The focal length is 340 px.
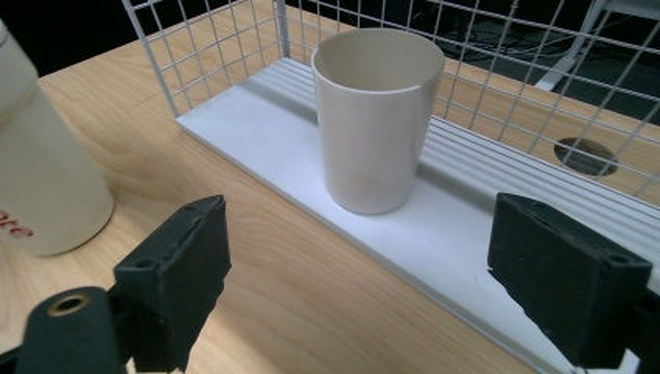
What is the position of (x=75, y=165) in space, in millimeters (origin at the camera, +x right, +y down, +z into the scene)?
(-172, -14, 228)

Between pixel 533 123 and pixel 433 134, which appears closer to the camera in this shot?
pixel 433 134

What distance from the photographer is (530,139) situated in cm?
30.8

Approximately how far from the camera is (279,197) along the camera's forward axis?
277mm

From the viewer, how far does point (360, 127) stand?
0.585 feet

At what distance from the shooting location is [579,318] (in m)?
0.068

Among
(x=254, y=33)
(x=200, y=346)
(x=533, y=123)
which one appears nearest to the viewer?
(x=200, y=346)

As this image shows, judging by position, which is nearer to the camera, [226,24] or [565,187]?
[565,187]

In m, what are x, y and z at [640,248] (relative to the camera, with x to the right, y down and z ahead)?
(0.199, 0.040, 0.215)

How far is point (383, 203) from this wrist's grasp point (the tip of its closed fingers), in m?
0.121

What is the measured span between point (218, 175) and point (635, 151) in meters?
0.367

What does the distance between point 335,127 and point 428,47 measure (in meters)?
0.071

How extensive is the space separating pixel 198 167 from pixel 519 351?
27.4 cm

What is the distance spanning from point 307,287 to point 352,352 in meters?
0.049

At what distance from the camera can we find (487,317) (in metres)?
0.191

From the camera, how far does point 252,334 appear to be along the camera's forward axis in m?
0.204

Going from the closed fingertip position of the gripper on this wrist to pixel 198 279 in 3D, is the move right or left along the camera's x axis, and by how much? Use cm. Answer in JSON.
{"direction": "left", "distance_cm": 3.9}

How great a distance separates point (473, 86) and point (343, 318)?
29.3cm

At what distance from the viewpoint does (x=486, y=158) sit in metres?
0.276

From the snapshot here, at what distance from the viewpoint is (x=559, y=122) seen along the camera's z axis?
327 millimetres

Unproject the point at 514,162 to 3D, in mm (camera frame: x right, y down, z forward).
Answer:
(149, -19, 272)

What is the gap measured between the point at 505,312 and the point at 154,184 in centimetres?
28.0

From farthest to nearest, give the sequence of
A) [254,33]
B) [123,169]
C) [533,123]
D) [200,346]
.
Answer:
[254,33] > [533,123] > [123,169] > [200,346]

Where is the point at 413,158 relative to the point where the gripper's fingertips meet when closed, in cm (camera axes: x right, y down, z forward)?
(4.3, -2.4, 9.7)

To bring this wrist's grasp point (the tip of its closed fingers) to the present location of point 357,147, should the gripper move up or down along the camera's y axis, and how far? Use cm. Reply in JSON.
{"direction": "up", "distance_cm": 2.9}

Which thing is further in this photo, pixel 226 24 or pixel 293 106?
pixel 226 24

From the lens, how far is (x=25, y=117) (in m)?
0.192
